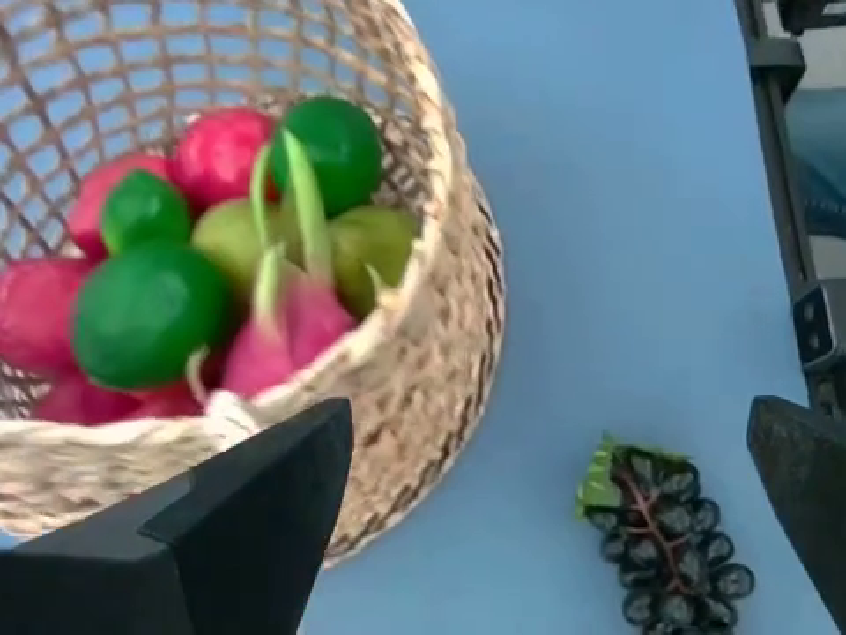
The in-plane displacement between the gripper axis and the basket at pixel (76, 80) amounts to 27.2 cm to the left and 7.7 cm up.
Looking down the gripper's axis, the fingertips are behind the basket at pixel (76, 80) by 28.2 cm.
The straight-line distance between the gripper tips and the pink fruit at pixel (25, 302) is 36.4 cm.
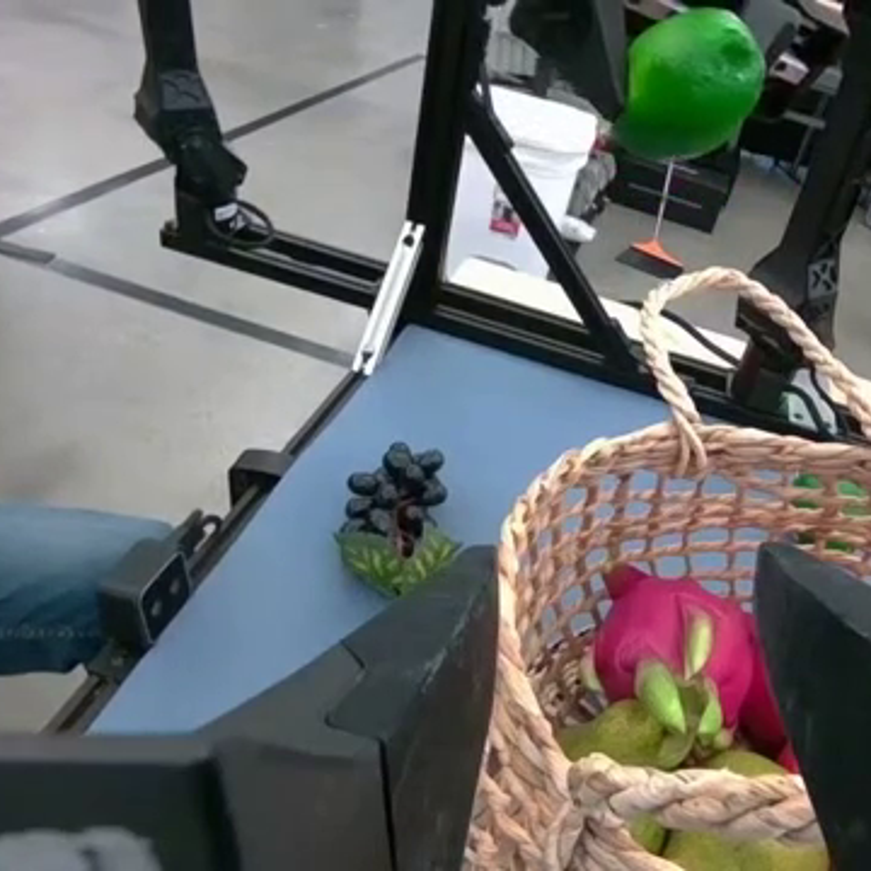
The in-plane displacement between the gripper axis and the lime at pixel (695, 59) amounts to 4.0 cm to the right and 8.4 cm up.
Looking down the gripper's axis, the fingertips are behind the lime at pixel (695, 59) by 20.9 cm.
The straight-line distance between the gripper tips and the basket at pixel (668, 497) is 33.4 cm.
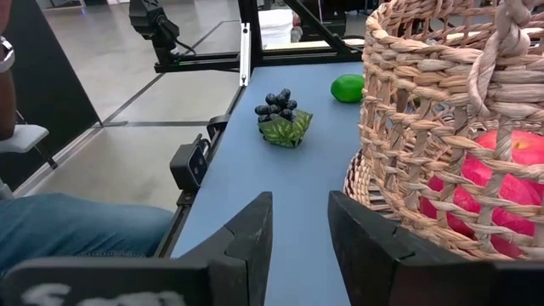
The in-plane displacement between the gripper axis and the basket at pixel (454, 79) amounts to 8.3 cm to the right and 4.2 cm up.
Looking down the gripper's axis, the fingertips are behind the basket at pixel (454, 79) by 5.0 cm.
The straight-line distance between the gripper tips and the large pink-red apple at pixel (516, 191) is 12.0 cm.
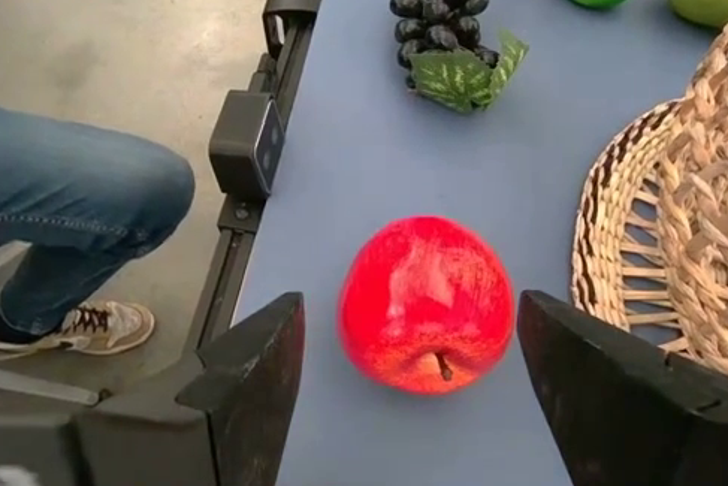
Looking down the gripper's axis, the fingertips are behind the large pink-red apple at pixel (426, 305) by 7.2 cm.
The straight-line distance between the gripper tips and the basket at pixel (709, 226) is 15.4 cm.
